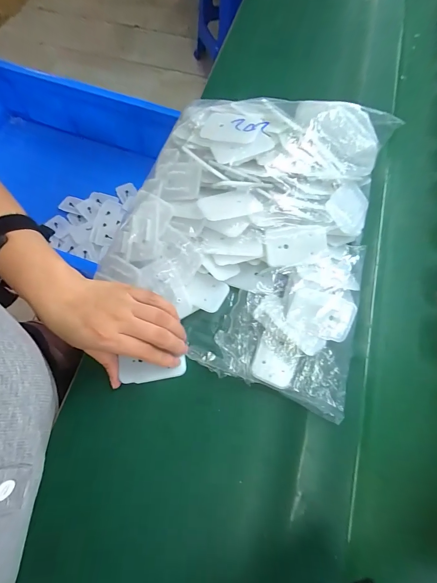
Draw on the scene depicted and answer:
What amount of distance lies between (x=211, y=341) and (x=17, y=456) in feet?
0.622

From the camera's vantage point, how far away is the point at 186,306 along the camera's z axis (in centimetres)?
32.8

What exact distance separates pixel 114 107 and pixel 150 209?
0.451 m

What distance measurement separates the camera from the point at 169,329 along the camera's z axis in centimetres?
29.3

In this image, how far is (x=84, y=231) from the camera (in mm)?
638

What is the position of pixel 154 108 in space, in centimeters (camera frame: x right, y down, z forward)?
(-13.3, -37.9, 61.0)

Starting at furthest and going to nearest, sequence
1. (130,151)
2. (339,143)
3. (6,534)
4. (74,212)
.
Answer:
(130,151), (74,212), (339,143), (6,534)

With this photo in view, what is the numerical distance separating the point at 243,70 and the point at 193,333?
0.884 meters

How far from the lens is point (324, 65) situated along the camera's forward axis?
79.5 centimetres

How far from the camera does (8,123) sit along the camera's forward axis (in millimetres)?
761

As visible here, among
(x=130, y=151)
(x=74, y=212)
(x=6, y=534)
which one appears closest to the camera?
(x=6, y=534)

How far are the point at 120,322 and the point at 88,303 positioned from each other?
0.034m

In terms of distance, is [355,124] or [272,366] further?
[355,124]

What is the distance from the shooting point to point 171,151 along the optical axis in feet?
1.221

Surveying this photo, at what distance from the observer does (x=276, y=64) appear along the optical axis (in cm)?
80.0

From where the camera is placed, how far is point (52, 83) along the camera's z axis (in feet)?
2.113

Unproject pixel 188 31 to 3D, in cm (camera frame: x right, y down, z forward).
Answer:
(-15.5, -136.0, 154.2)

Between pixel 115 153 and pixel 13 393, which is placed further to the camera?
pixel 115 153

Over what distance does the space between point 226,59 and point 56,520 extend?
105.7 cm

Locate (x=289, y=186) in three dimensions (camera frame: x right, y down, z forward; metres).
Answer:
(0.078, -0.115, 0.325)

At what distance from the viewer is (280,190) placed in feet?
1.070

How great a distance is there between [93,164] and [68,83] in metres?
0.193

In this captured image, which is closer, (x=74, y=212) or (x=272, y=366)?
(x=272, y=366)
